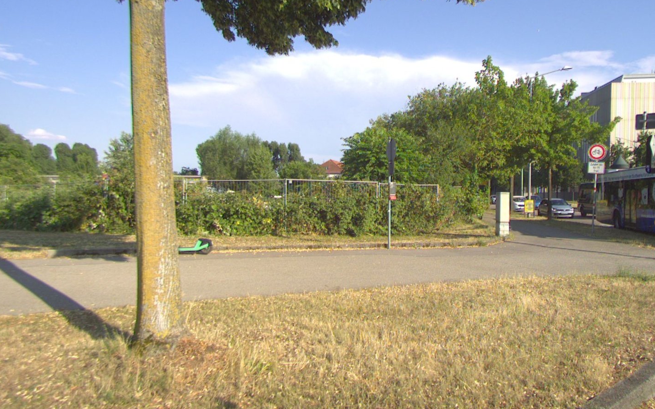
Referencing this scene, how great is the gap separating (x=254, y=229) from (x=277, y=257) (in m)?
5.73

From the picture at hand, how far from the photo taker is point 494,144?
75.2ft

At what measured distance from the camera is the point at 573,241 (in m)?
14.1

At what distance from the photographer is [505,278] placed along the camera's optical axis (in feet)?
25.2

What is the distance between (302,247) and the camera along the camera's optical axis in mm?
10973

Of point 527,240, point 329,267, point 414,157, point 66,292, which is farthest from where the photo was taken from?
point 414,157

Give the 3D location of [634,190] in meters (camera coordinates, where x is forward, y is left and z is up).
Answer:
(19.03, -13.43, 0.58)

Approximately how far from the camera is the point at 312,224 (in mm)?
16070

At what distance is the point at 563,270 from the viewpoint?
346 inches

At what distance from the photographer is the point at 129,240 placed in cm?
1283

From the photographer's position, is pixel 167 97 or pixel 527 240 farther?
pixel 527 240

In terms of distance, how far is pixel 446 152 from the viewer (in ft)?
68.6

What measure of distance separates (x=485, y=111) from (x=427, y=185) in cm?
637

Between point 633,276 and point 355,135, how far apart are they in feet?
44.1

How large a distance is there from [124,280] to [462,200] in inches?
853

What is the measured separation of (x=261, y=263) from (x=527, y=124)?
700 inches

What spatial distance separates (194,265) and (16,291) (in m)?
2.72

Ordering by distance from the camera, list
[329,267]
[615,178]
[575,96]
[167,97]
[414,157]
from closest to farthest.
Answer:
[167,97] < [329,267] < [414,157] < [615,178] < [575,96]

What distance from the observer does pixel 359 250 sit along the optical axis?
1099 cm

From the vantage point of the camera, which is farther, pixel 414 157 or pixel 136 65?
pixel 414 157

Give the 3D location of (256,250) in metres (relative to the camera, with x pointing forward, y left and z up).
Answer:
(10.44, 1.58, -1.00)

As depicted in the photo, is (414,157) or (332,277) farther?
(414,157)

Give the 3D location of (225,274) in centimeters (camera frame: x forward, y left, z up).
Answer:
(772, 169, -113)
